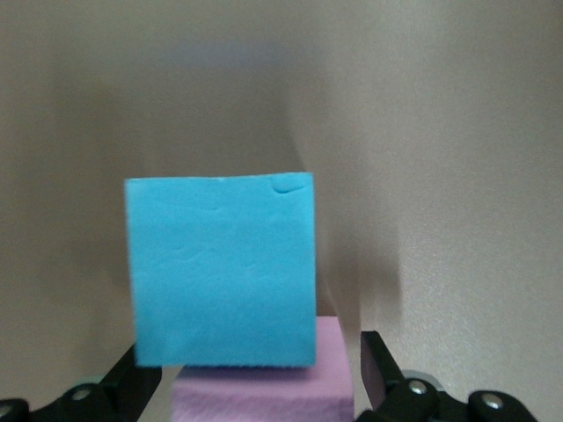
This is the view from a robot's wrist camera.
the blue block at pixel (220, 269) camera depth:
0.11m
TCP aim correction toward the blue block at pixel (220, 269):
0.01m to the left, 0.05m up
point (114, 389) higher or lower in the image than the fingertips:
lower
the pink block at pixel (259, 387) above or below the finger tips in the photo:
below
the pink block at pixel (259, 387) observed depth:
0.11m
